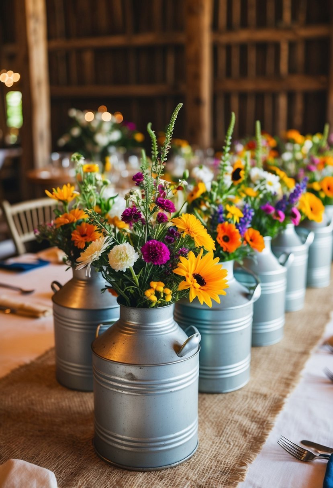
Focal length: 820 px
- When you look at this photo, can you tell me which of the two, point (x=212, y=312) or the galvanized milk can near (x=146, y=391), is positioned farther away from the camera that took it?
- point (x=212, y=312)
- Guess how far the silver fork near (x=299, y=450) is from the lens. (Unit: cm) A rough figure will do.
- 116 cm
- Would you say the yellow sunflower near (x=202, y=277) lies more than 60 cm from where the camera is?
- yes
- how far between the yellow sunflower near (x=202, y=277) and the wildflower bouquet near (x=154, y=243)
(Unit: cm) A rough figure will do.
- 9 cm
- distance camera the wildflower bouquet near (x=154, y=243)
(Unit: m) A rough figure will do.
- 1.05 m
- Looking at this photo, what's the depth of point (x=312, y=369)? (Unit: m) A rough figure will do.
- 1.43 m
